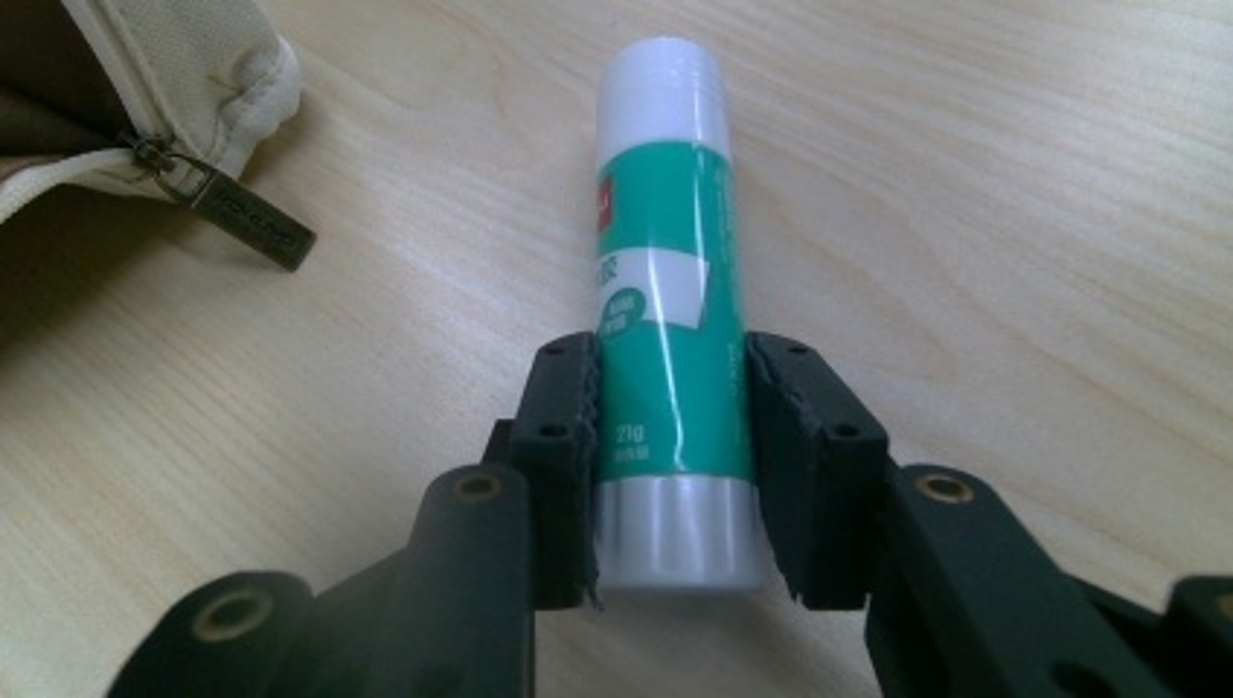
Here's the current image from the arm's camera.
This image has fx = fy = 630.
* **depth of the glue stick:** 3.1 in
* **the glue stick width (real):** 0.8 in
